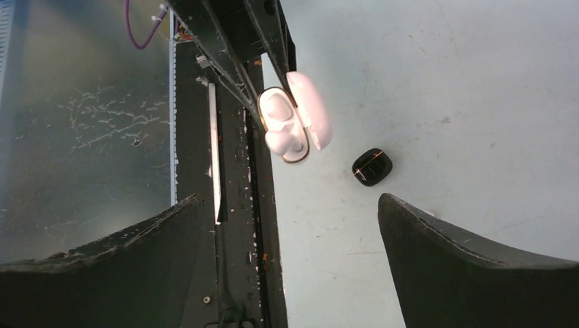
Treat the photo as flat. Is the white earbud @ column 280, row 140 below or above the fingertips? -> above
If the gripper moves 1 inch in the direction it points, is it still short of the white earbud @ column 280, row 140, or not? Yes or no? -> yes
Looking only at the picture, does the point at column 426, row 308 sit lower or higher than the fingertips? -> lower
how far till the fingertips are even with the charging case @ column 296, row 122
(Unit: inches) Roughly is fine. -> 2 inches
